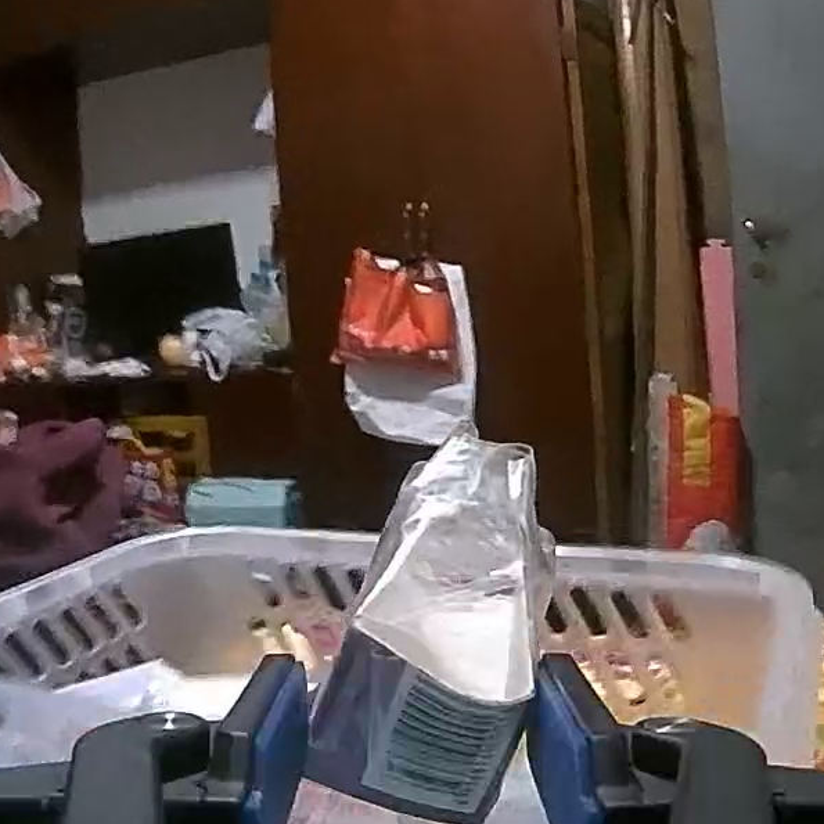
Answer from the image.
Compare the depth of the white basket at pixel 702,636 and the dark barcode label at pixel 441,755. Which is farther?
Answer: the white basket
